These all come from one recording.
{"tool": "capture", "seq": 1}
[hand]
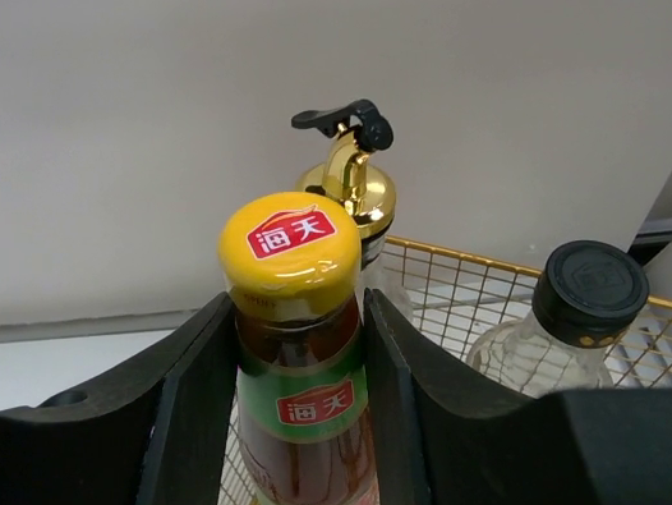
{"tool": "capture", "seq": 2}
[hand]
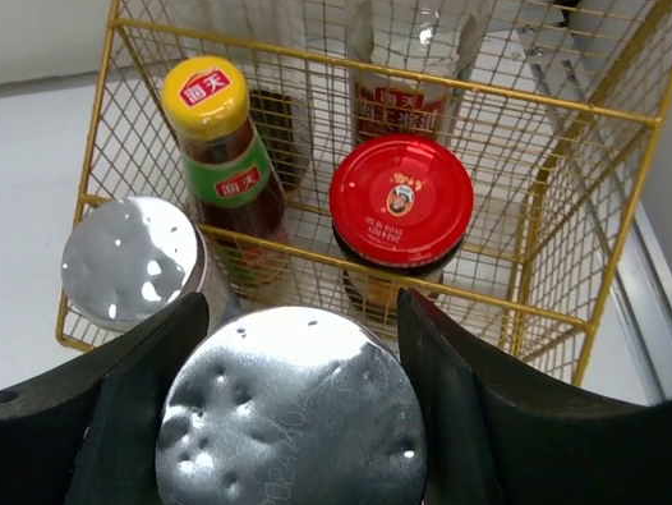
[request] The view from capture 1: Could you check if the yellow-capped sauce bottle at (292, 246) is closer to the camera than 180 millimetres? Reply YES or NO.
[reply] YES.
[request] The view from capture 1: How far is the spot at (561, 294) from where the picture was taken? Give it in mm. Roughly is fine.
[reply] 159 millimetres.
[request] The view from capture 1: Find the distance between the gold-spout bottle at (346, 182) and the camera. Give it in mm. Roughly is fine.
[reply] 160 millimetres.
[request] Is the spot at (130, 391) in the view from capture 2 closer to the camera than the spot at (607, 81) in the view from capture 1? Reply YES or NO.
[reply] YES.
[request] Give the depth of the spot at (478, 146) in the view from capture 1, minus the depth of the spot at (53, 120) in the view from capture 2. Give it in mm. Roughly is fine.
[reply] -63 millimetres.
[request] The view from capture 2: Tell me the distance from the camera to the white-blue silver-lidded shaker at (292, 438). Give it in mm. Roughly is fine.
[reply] 93 millimetres.
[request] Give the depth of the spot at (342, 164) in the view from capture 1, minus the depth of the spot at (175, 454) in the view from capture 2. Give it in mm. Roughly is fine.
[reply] 62 millimetres.
